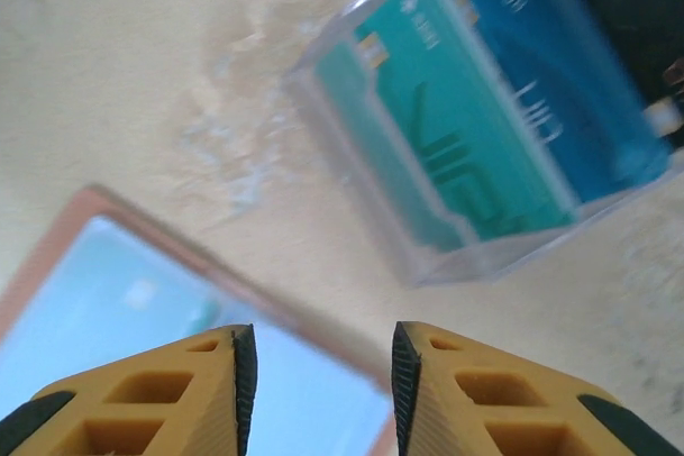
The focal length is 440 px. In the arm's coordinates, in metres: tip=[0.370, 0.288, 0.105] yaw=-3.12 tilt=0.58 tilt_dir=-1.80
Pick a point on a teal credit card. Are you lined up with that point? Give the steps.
Teal credit card: pixel (420, 99)
Going straight down, the gripper lands at: (290, 286)
Error right in the image: about 0.039 m
Error up in the image: about 0.068 m
Image right, in the arm's axes = (cos(yaw), sin(yaw)) = (cos(-3.12), sin(-3.12)) = (-1.000, -0.022)
Image up, in the arm's axes = (-sin(yaw), cos(yaw)) = (0.022, -1.000)
Move = error right * image right + error up * image up = 0.039 * (-1.000, -0.022) + 0.068 * (0.022, -1.000) = (-0.038, -0.069) m
New position = tip + move = (0.370, 0.288) + (-0.038, -0.069) = (0.332, 0.219) m
Distance to move = sqrt((-0.038)^2 + (-0.069)^2) = 0.079 m
Lined up (within 0.02 m)? 0.079 >= 0.02, so no
